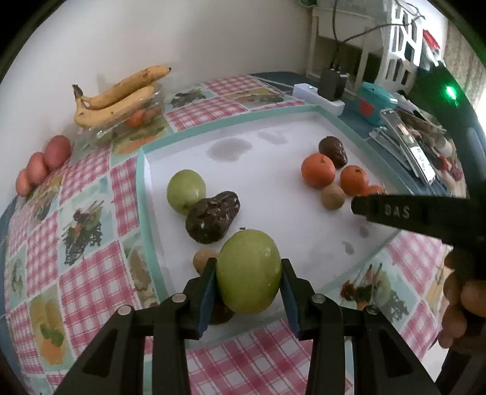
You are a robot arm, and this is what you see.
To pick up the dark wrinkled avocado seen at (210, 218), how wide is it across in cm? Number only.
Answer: 3.5
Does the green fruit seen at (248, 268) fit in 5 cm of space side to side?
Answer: Yes.
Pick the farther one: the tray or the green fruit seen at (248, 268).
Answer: tray
